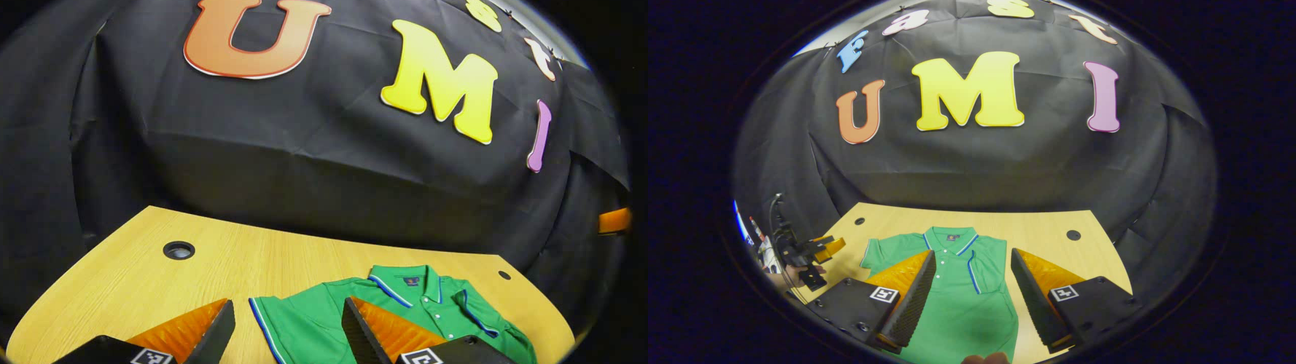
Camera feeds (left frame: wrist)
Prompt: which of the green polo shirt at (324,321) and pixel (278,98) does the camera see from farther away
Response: pixel (278,98)

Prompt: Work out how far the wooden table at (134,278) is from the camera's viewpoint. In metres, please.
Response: 0.196 metres

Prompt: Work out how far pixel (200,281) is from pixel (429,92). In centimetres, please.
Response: 59.4 centimetres

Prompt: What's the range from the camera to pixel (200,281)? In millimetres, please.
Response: 247 millimetres

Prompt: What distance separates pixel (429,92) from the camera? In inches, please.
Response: 18.0 inches

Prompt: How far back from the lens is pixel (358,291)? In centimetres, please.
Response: 32.4 centimetres

